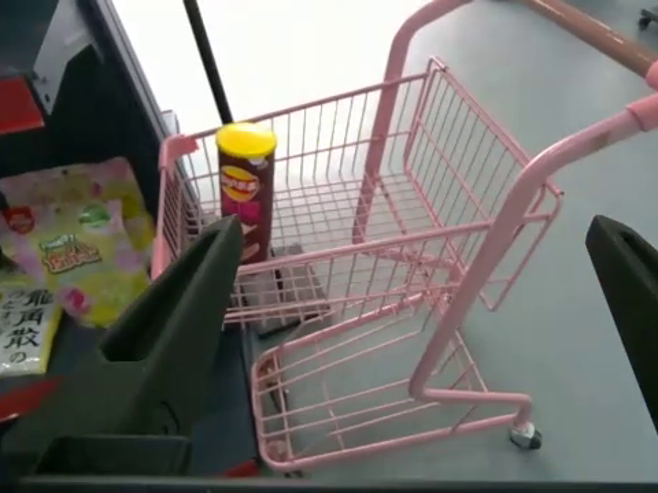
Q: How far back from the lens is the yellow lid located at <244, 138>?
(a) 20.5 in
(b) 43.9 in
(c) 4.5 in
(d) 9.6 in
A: (a) 20.5 in
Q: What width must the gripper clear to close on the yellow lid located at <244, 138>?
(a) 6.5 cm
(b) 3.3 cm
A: (a) 6.5 cm
